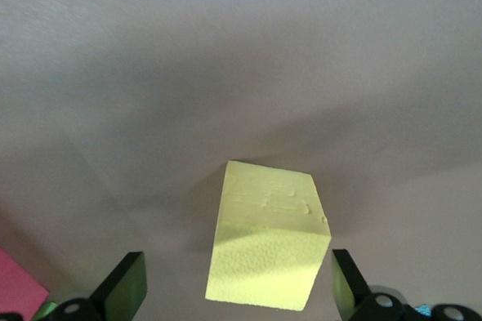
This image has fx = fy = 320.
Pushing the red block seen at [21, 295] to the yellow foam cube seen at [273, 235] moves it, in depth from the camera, closer
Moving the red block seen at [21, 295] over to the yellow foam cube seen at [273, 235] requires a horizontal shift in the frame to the right.
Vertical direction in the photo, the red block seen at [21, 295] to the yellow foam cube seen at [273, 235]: up.
